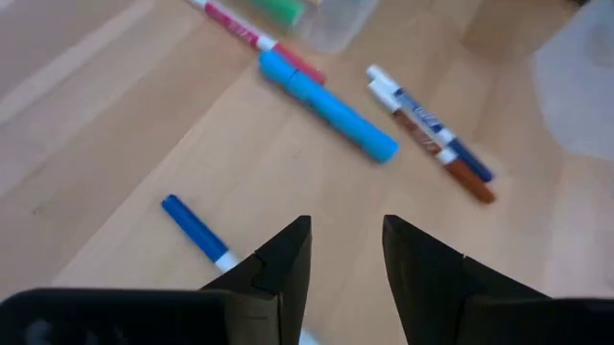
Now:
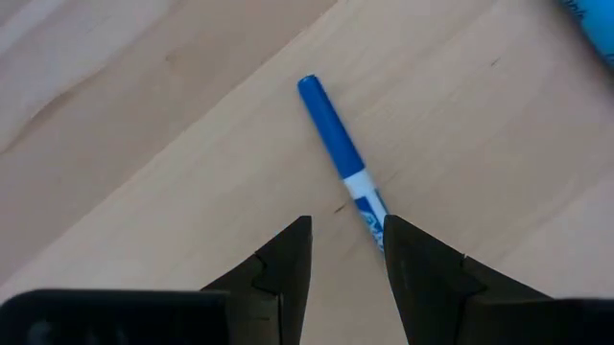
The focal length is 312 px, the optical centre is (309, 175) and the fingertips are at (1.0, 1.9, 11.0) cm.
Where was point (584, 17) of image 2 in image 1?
[330, 120]
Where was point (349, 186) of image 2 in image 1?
[220, 266]
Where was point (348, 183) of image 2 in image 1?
[218, 264]
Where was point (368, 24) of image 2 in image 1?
[205, 152]
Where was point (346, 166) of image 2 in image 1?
[214, 252]
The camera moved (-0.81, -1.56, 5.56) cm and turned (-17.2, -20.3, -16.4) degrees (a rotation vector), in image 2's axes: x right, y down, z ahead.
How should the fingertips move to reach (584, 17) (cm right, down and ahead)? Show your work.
In image 1: (330, 120)
Lens distortion: small
With the camera's turn undone = (330, 120) rotated by (17.2, 20.3, 16.4) degrees = (492, 31)
Shift in x = 492 − 584 = -92 px
Pixels from centre = 492 − 309 = 183 px
Depth = (focal length × move right − pixels from centre × move ahead) ÷ shift = (312 × (-0.81) − 183 × 5.56) ÷ (-92) = (-252.72 − 1017.48) ÷ (-92) = -1270.2 ÷ (-92) = 13.8 cm
Right of the camera ≈ 12.3 cm
Down from the camera ≈ -7.1 cm
Offset = (right, down, depth) − fingertips = (12.3, -7.1, 13.8) − (1.0, 1.9, 11.0) = (11.3, -9.0, 2.8) cm
Between the fingers? no
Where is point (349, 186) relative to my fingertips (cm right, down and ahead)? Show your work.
In image 1: (220, 266)
Lens distortion: small
With the camera's turn undone = (220, 266) rotated by (17.2, 20.3, 16.4) degrees = (326, 157)
Shift in y = 157 − 186 = -29 px
Pixels from centre = 157 − 175 = -18 px
Depth = (focal length × move down − pixels from centre × move ahead) ÷ shift = (312 × (-1.56) − (-18) × 5.56) ÷ (-29) = (-486.72 − (-100.08)) ÷ (-29) = -386.64 ÷ (-29) = 13.3 cm
Right of the camera = (x − centre x) × depth ÷ focal length = (349 − 309) × 13.3 ÷ 312 = 1.7 cm
Down from the camera = (y − centre y) × depth ÷ focal length = (186 − 175) × 13.3 ÷ 312 = 0.5 cm
Offset = (right, down, depth) − fingertips = (1.7, 0.5, 13.3) − (1.0, 1.9, 11.0) = (0.7, -1.4, 2.3) cm
Between the fingers? no
